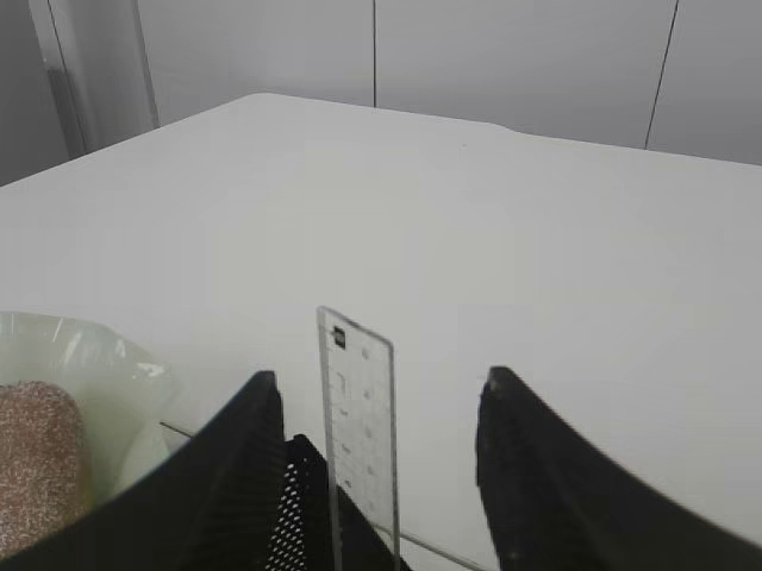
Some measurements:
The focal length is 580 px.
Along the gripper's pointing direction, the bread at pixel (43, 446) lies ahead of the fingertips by 3.4 inches.
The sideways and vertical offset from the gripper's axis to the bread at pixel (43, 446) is 5.1 inches left and 3.5 inches down.
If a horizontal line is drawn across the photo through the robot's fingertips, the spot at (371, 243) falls above it.
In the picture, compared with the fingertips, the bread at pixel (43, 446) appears lower.
